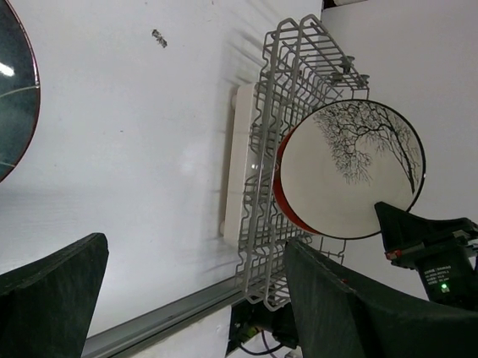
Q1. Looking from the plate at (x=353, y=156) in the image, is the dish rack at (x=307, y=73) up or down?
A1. up

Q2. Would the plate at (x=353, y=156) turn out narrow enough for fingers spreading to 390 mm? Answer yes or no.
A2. yes

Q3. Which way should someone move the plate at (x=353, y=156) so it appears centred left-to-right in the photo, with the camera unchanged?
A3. left

